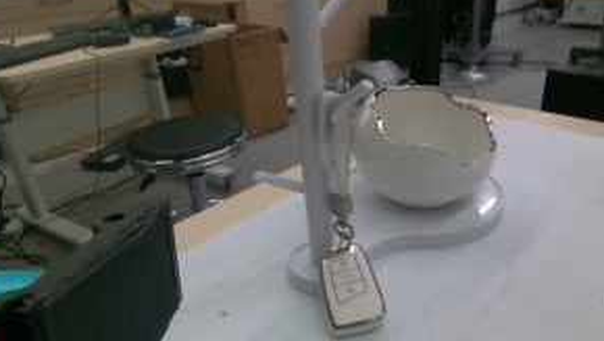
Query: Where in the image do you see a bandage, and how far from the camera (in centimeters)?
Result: I can't spot any bandage.
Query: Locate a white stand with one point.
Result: column 300, row 80
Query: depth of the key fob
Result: 32.2 cm
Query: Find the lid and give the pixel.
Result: I'd need a view that shows the lid, and this one doesn't.
